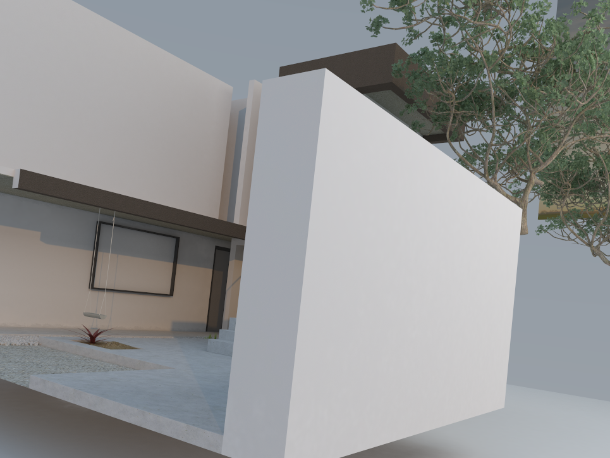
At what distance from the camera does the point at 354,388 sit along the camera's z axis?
367 centimetres

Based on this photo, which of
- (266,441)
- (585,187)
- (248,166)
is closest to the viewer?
(266,441)

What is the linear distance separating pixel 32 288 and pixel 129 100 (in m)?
4.09

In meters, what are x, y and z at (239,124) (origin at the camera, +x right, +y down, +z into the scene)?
(-1.62, -2.57, 14.21)

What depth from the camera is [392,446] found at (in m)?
6.55

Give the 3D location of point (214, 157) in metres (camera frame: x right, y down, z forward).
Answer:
(-2.08, -1.64, 13.11)

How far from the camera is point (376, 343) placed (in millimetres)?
3897

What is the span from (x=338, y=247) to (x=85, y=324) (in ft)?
27.4

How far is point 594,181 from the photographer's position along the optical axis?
14003 mm

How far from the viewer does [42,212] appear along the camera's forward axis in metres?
9.80

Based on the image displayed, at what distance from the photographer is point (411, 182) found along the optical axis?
4.30m

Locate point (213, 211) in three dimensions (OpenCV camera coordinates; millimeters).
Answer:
(-2125, -395, 13064)

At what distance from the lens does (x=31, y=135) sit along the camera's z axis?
9688mm

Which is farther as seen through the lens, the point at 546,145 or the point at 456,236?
the point at 546,145

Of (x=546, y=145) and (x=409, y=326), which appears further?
(x=546, y=145)

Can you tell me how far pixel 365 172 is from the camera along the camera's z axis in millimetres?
3741

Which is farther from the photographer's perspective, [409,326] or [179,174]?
[179,174]

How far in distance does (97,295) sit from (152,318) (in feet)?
4.58

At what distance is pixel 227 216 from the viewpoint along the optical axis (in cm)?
1395

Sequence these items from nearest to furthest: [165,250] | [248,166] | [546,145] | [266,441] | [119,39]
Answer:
[266,441], [546,145], [119,39], [165,250], [248,166]

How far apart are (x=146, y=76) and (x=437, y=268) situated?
346 inches

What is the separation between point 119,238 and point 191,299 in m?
2.32

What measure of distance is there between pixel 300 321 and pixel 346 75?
8.64 metres
